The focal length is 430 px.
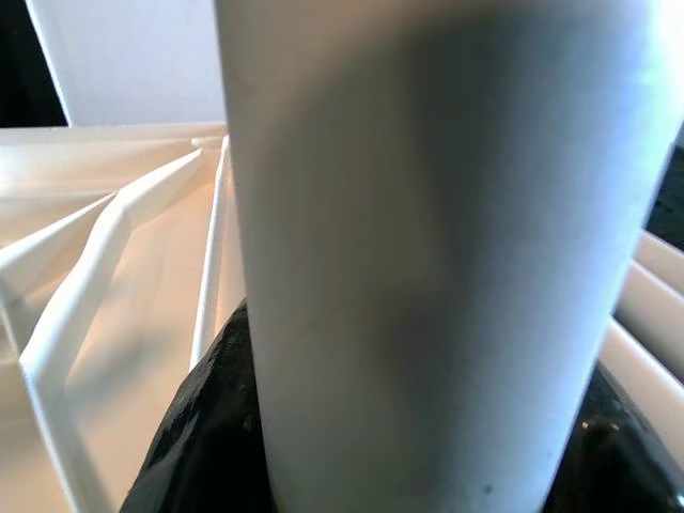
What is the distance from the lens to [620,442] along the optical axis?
5.8 centimetres

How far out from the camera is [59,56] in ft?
1.627

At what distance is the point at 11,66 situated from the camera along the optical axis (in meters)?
0.500

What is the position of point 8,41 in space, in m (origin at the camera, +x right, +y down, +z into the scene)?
(-0.373, -0.232, 0.481)

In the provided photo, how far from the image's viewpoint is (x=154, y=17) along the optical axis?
48.2 cm

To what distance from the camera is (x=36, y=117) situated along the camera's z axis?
51.9 centimetres

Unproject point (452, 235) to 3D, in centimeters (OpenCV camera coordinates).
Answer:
(1.2, -0.2, 4.8)

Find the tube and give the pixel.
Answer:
(429, 235)

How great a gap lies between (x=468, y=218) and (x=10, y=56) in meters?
0.631

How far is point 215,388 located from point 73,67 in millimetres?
581

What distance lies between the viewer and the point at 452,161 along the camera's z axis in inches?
1.79

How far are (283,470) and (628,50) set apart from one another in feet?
0.213

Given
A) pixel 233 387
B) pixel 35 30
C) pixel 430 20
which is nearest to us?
pixel 430 20

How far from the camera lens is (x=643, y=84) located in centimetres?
4.4

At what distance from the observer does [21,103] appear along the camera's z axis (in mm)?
522

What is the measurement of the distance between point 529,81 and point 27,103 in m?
0.639

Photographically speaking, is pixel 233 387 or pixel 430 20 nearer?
pixel 430 20
